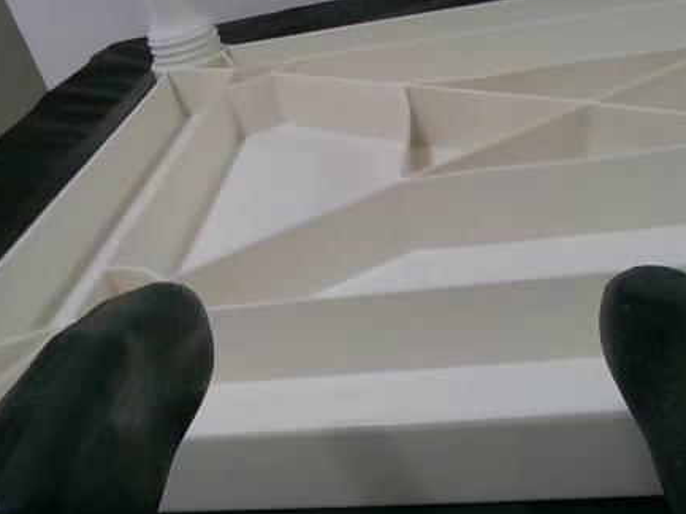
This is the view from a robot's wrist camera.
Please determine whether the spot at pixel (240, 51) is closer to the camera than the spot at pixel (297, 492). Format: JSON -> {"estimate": false}
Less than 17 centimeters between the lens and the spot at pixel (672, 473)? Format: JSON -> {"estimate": true}
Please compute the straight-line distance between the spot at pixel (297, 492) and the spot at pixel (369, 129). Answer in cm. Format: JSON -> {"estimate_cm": 22.6}
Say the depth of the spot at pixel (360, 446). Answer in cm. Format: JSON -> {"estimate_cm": 16.2}
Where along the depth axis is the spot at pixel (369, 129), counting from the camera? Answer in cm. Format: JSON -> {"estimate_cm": 35.3}
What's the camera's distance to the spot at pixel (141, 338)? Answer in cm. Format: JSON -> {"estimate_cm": 8.2}
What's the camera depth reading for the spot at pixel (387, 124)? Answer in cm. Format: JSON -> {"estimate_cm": 34.3}
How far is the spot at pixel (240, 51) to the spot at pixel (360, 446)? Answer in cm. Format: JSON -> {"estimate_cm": 32.2}
